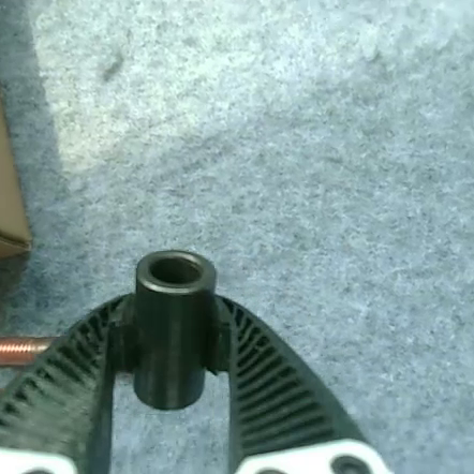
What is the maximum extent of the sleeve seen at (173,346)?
0.039m
